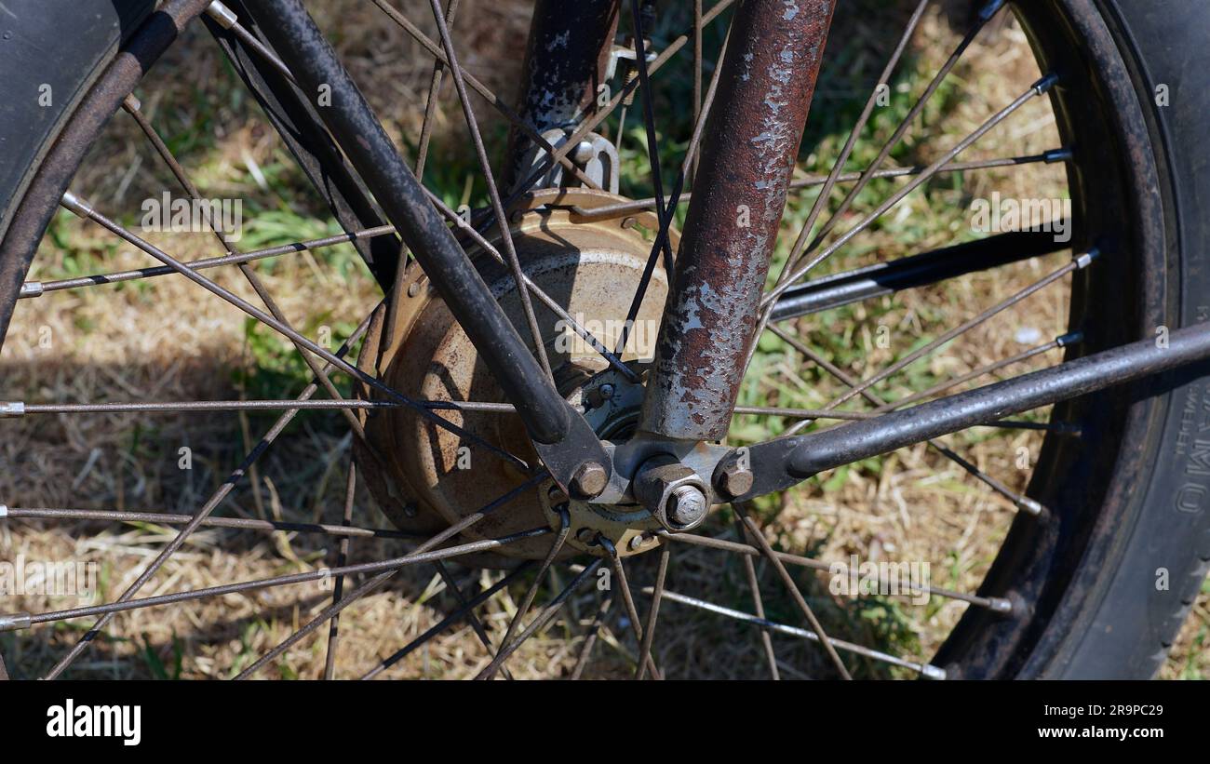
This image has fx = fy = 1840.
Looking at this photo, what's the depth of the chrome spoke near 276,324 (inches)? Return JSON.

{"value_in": 28.5}

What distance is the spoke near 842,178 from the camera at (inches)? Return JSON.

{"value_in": 32.7}

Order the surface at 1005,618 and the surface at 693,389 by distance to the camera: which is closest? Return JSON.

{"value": "surface at 693,389"}

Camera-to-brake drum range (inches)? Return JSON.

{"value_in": 29.9}

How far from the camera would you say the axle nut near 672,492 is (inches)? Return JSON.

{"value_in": 27.6}

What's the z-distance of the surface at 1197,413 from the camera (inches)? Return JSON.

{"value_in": 31.6}

